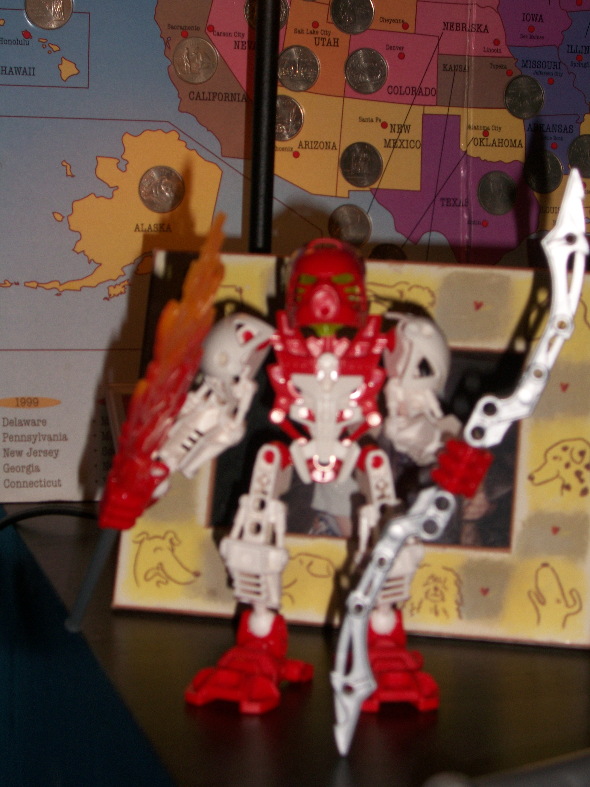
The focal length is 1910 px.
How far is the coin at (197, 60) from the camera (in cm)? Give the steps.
Endpoints: (195, 37), (195, 83)
Real span ≈ 2.4 cm
Apparent span = 83 − 37 = 46 px
Depth = focal length × real span ÷ apparent span = 1910 × 2.4 ÷ 46 = 99.7 cm
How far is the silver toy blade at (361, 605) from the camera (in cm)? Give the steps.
Endpoints: (449, 493), (337, 748)
Real span ≈ 8.4 cm
Apparent span = √((449 − 337)² + (748 − 493)²) = 279 px
Depth = focal length × real span ÷ apparent span = 1910 × 8.4 ÷ 279 = 57.5 cm
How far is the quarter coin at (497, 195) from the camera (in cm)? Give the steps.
Endpoints: (498, 170), (498, 215)
Real span ≈ 2.4 cm
Apparent span = 215 − 170 = 45 px
Depth = focal length × real span ÷ apparent span = 1910 × 2.4 ÷ 45 = 101.9 cm
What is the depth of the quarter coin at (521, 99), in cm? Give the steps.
Endpoints: (524, 75), (524, 119)
Real span ≈ 2.5 cm
Apparent span = 119 − 75 = 44 px
Depth = focal length × real span ÷ apparent span = 1910 × 2.5 ÷ 44 = 108.5 cm
